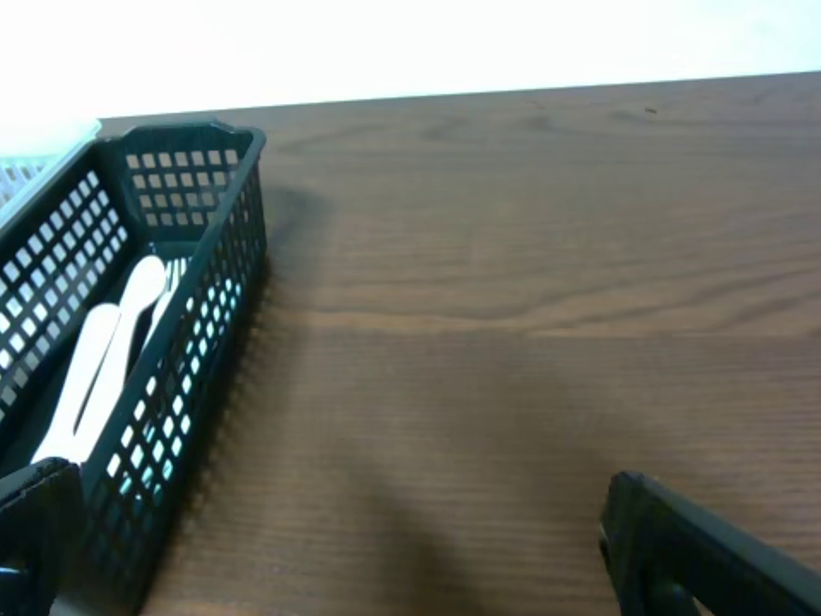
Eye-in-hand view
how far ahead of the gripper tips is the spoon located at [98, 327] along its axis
around 236 millimeters
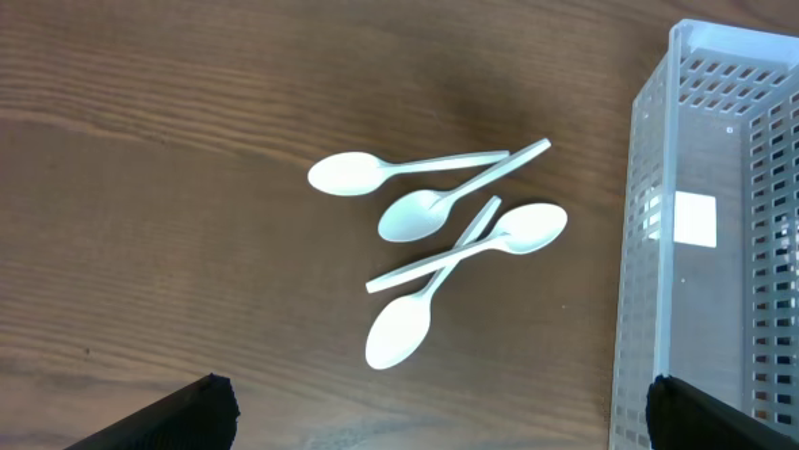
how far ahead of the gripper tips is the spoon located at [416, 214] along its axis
around 257 millimeters
